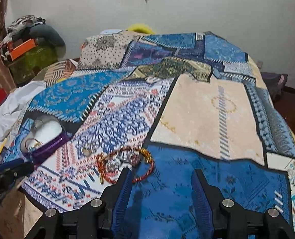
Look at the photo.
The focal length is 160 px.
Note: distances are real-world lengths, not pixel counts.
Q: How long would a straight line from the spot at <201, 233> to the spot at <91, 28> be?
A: about 173.6 cm
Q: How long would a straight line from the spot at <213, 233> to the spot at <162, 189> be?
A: about 8.9 cm
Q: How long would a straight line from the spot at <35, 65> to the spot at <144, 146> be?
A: about 164.1 cm
